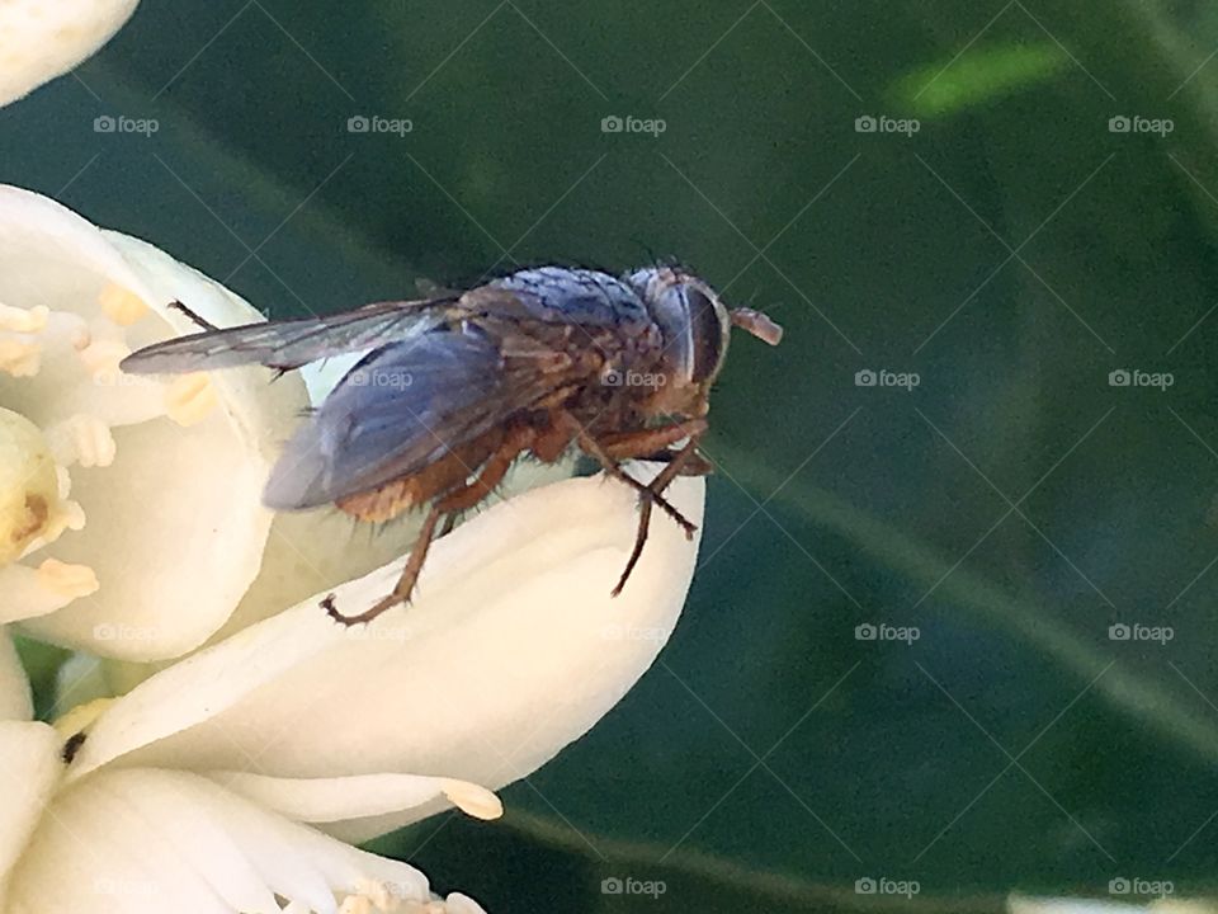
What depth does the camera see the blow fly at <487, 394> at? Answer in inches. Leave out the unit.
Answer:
1.8
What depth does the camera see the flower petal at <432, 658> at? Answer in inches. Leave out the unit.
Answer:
1.8
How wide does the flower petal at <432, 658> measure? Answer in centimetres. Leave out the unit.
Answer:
0.4
